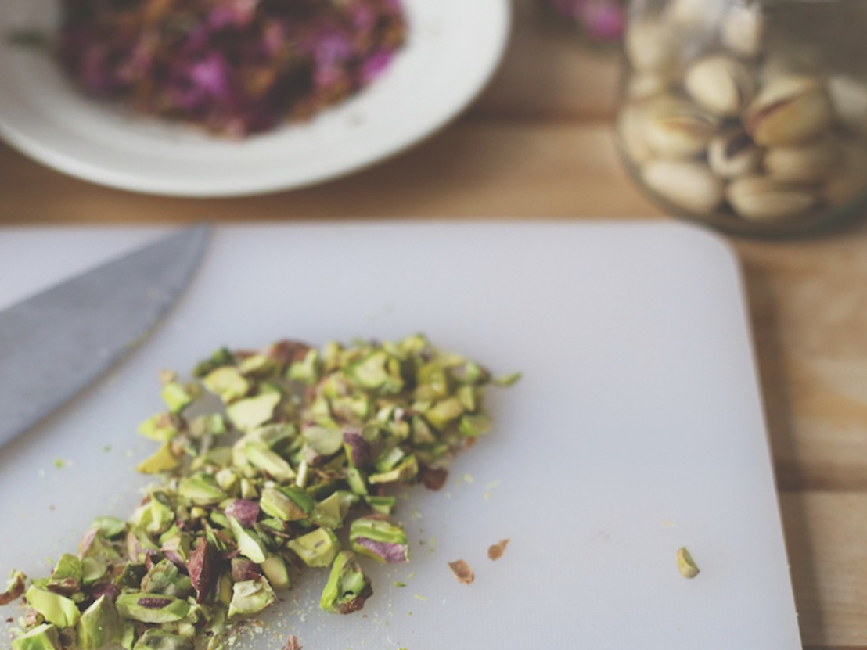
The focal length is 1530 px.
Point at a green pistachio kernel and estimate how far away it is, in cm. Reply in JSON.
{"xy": [151, 607], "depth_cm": 27.7}
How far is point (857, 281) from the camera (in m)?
0.35
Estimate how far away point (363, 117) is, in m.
0.36
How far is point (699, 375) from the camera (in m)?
0.32
